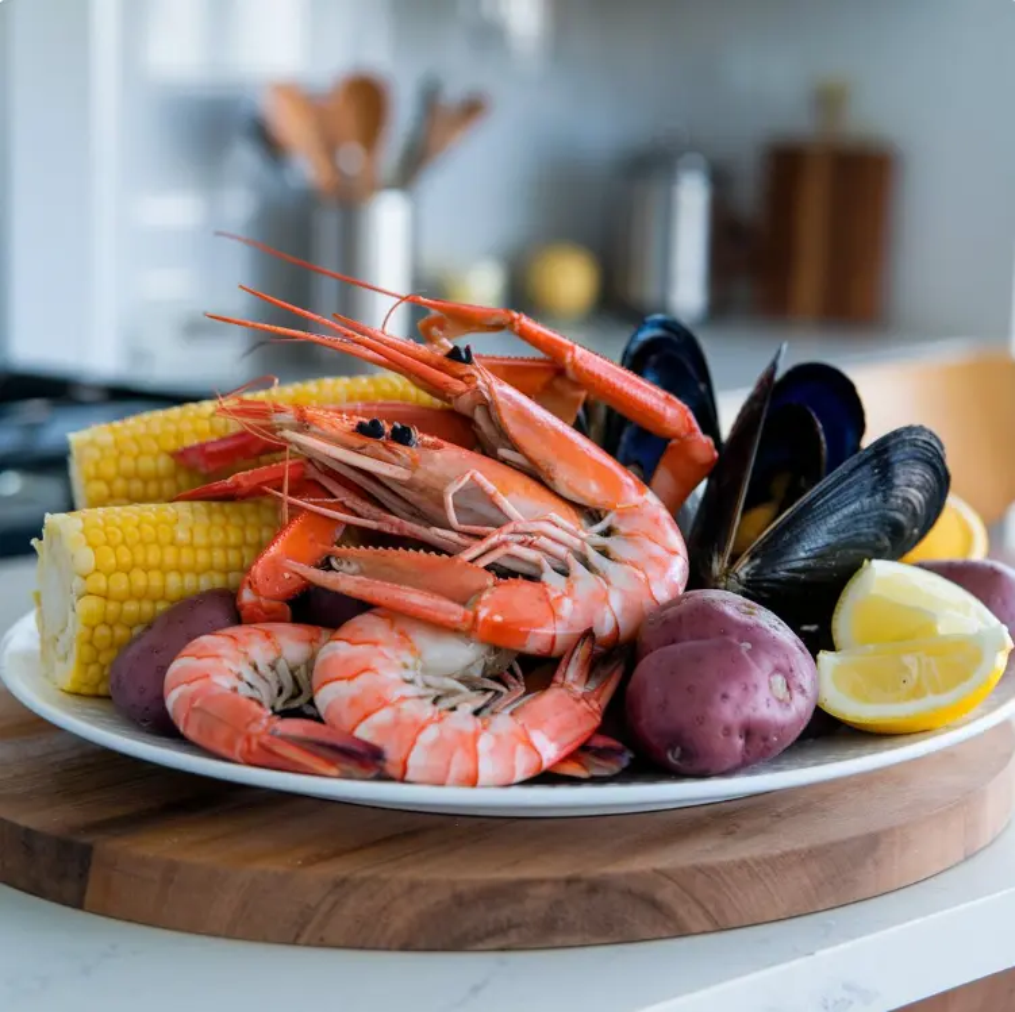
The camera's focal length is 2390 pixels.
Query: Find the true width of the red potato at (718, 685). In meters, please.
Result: 0.052 m or so.
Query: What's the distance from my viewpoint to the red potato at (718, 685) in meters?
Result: I'd estimate 0.633 m.
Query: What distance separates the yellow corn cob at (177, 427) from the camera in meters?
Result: Depth: 0.759 m.
